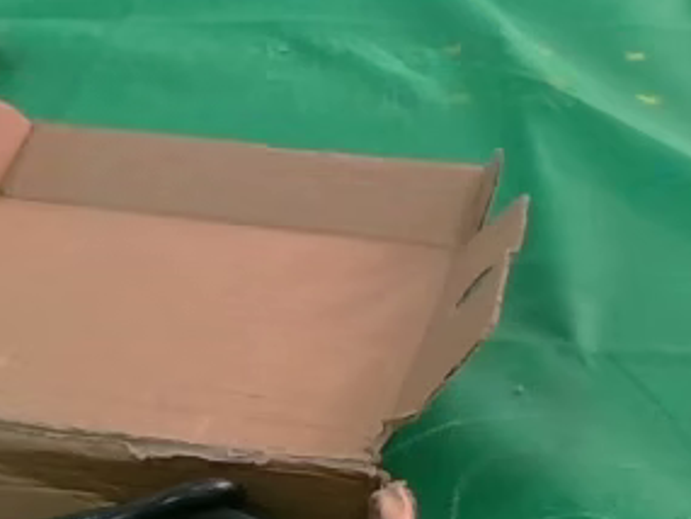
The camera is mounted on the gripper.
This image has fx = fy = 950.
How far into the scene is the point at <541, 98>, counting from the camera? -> About 52.1 centimeters
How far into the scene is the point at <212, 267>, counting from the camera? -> About 39.9 centimeters
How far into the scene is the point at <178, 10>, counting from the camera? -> About 64.1 centimeters
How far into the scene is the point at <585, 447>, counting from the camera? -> About 31.8 centimeters
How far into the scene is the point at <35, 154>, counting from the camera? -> About 47.2 centimeters
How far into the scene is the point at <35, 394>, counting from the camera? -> About 31.1 centimeters
